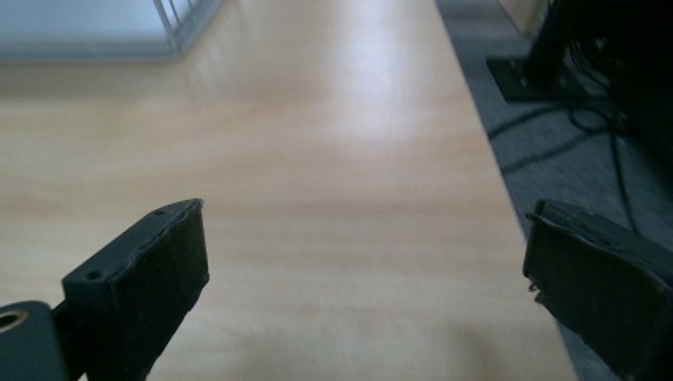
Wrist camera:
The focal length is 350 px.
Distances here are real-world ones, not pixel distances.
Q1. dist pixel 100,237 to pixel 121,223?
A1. approximately 11 millimetres

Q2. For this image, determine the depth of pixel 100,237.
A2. approximately 175 millimetres

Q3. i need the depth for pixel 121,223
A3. approximately 180 millimetres

